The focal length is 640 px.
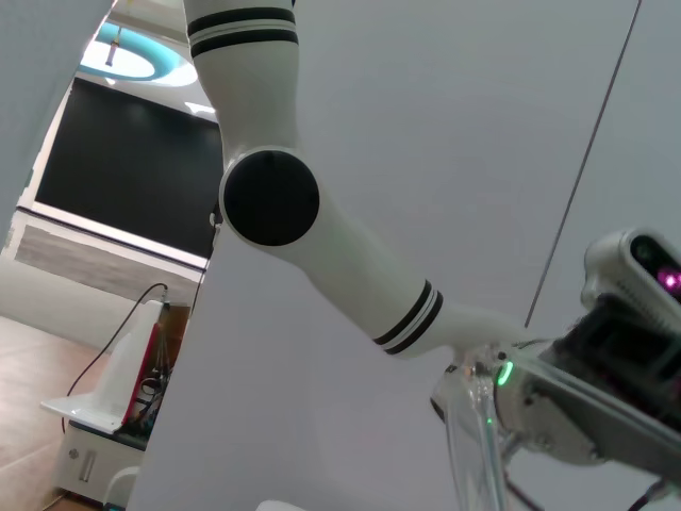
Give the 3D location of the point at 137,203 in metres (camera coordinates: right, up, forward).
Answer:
(-1.483, 0.379, 4.577)

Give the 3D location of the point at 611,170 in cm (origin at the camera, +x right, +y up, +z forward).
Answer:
(30.0, 9.9, 74.0)

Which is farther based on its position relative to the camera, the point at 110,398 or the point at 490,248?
the point at 110,398

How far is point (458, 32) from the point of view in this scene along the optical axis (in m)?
0.775

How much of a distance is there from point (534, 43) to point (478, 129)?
11.8 cm

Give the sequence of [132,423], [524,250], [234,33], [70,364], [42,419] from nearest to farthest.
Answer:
[234,33]
[524,250]
[132,423]
[42,419]
[70,364]

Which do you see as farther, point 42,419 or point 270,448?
point 42,419

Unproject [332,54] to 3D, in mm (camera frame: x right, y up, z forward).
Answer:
(-19, 249, 796)

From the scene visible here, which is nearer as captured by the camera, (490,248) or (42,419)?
(490,248)

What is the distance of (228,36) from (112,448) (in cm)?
196.8

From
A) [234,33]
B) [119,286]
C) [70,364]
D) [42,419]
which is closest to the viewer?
[234,33]

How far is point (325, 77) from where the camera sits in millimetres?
796

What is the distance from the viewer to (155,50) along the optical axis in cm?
428.9

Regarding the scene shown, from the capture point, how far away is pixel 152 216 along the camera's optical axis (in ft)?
14.946

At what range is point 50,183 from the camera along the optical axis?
471.3 cm

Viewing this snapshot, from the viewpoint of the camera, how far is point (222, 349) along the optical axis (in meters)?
0.812

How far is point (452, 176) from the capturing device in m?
0.768

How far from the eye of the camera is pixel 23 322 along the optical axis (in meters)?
3.864

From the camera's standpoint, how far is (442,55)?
77.6cm

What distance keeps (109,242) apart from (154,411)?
284.0 cm

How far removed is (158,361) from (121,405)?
0.659 feet

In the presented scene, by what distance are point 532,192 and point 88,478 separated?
1.900 meters

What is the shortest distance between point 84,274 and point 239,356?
419.0cm
